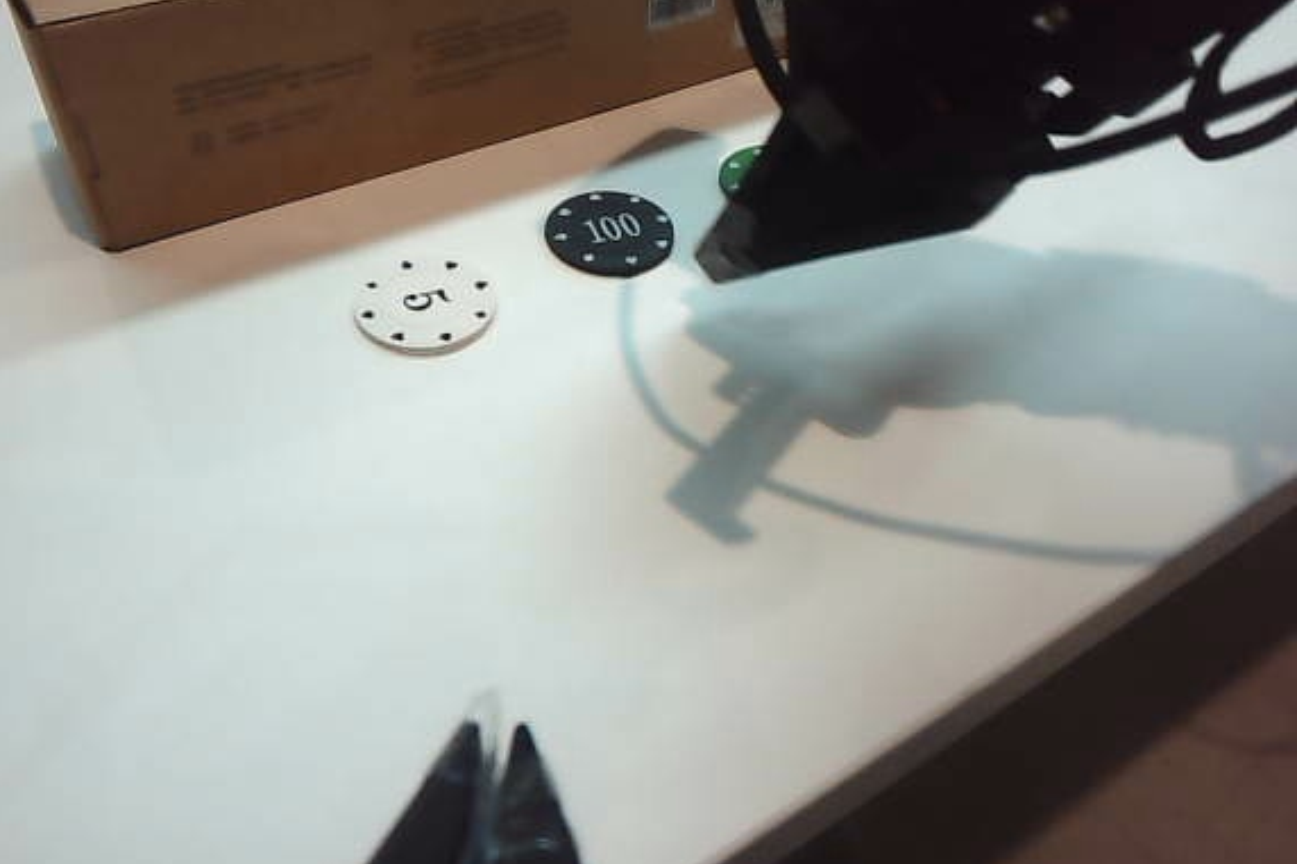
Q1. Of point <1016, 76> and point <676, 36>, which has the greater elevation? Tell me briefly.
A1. Of point <1016, 76> and point <676, 36>, point <1016, 76> is higher.

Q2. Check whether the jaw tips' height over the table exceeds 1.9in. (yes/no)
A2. yes

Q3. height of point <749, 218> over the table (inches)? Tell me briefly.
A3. Point <749, 218> is 1.6in above the table.

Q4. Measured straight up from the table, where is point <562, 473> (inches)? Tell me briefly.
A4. Measured up from the table, point <562, 473> is at 0.0in.

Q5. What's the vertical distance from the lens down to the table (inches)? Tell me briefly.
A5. The camera is 7.4in above the table.

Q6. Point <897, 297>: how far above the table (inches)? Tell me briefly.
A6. Point <897, 297> is 0.0in above the table.

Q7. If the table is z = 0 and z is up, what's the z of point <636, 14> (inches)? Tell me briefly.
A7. Relative to the table, the height of point <636, 14> is 1.3in.

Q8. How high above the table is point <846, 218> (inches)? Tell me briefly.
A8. Measured up from the table, point <846, 218> is at 2.0in.

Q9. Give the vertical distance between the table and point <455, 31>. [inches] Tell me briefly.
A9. Point <455, 31> is 1.6in above the table.

